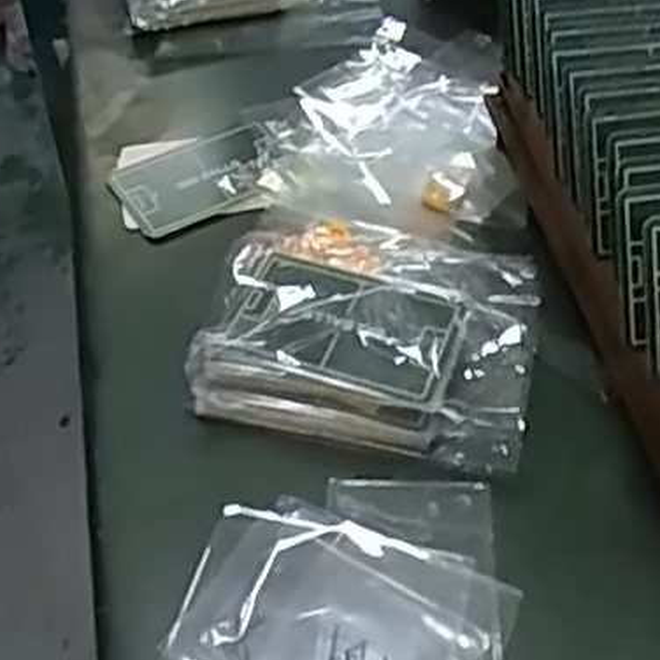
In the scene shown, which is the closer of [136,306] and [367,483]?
[367,483]

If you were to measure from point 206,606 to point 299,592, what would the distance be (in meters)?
0.030

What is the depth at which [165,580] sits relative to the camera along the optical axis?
1.139 ft

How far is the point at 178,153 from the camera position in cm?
49.7

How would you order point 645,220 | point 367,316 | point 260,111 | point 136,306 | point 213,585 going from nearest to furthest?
1. point 645,220
2. point 213,585
3. point 367,316
4. point 136,306
5. point 260,111

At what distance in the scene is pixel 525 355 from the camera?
394mm

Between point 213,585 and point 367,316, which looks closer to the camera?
point 213,585

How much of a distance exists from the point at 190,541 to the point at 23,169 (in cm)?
140.6

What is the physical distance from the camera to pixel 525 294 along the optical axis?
1.336 feet

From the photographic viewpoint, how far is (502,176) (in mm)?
465

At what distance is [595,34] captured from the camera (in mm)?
374

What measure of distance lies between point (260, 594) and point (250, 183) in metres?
0.206

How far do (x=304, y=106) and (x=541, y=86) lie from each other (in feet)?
0.499

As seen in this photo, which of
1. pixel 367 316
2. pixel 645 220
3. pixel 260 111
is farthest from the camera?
pixel 260 111

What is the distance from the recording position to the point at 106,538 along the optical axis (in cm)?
35.8

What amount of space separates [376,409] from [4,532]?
971 millimetres

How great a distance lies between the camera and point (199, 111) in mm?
531

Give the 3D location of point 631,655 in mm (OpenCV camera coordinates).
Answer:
(94, 101, 321)

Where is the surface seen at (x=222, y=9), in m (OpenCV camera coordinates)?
(-0.064, -0.187, 0.578)

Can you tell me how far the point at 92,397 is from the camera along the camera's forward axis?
0.416 metres

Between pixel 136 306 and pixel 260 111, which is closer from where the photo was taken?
pixel 136 306

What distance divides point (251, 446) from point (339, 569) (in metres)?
0.060

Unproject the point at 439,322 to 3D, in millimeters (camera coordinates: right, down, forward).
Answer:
(42, -3, 386)
